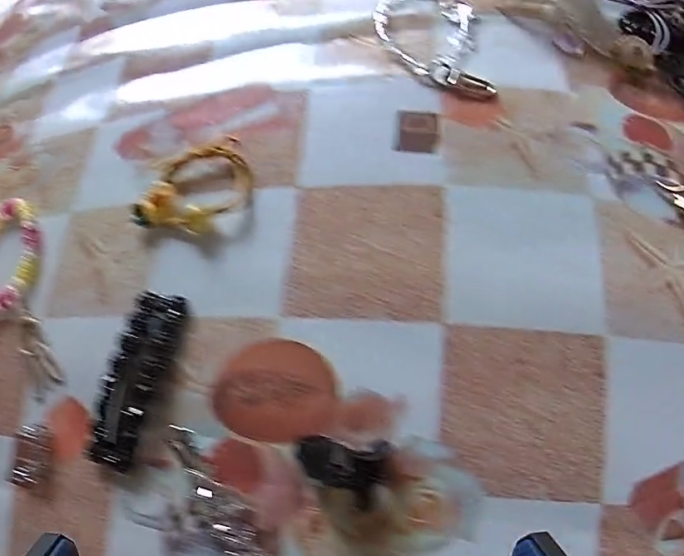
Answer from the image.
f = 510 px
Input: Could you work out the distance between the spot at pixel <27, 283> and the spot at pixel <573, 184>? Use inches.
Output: About 11.0 inches
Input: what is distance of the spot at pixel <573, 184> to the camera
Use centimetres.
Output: About 21.1 centimetres
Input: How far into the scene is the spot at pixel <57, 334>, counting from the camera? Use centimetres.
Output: About 22.9 centimetres
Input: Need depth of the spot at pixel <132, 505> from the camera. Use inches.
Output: About 7.3 inches
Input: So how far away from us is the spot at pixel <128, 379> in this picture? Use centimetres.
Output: About 20.1 centimetres
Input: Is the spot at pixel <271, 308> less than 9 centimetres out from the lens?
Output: No
